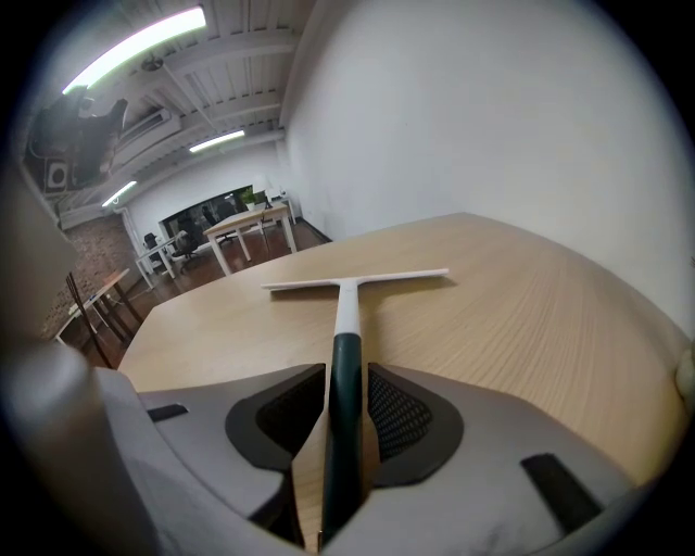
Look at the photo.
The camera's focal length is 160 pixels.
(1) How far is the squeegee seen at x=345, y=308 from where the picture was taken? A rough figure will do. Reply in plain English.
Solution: Relative to the camera, the squeegee seen at x=345, y=308 sits at a depth of 5 in.
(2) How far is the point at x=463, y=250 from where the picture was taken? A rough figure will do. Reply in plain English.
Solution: Looking through the camera, the point at x=463, y=250 is about 11 in away.
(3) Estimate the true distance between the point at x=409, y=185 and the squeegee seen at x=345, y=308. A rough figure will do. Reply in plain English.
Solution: In the real scene, the point at x=409, y=185 and the squeegee seen at x=345, y=308 are separated by 36 in, point to point.
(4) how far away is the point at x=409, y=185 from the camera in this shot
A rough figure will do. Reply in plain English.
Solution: The scene depth at the point at x=409, y=185 is 31 in.
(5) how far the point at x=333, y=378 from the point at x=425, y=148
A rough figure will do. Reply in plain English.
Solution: distance from the point at x=333, y=378 to the point at x=425, y=148 is roughly 36 in
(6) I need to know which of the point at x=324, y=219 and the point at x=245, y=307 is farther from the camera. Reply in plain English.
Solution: Of the point at x=324, y=219 and the point at x=245, y=307, the one sitting further away is the point at x=324, y=219.
